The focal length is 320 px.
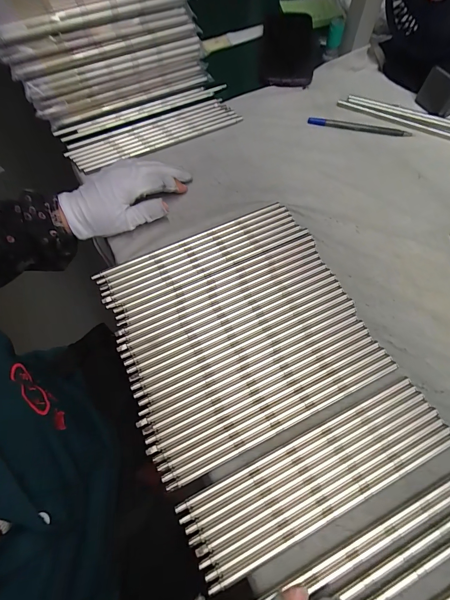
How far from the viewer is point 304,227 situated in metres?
0.368

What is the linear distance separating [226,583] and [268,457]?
87 millimetres

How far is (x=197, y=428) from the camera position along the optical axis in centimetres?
27.3

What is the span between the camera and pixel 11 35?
36.1 cm

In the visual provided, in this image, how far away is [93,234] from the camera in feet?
1.172

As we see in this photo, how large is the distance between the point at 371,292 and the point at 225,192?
20.6 centimetres

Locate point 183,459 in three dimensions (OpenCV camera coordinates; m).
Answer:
(-0.034, 0.131, 0.263)

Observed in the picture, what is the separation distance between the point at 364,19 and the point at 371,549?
63.6cm

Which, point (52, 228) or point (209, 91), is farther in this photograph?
point (209, 91)

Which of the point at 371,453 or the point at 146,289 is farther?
the point at 146,289

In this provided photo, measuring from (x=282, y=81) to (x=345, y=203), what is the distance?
249 millimetres

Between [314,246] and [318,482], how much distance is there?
231mm

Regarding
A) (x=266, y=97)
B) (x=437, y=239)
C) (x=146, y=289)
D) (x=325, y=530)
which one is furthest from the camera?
(x=266, y=97)

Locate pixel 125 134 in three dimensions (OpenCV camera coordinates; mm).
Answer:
(-138, -228, 444)

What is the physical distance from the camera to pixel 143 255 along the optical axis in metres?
0.349

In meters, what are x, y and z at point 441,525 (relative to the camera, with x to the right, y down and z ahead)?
(0.164, 0.171, 0.243)

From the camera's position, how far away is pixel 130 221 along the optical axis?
353 mm

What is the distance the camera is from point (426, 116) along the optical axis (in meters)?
0.449

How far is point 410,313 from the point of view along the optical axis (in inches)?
12.80

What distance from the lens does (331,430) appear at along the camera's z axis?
272 mm

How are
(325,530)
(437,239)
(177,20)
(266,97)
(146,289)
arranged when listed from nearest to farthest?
(325,530)
(146,289)
(437,239)
(177,20)
(266,97)

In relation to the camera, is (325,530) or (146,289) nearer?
(325,530)

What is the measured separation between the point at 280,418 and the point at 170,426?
0.095 m
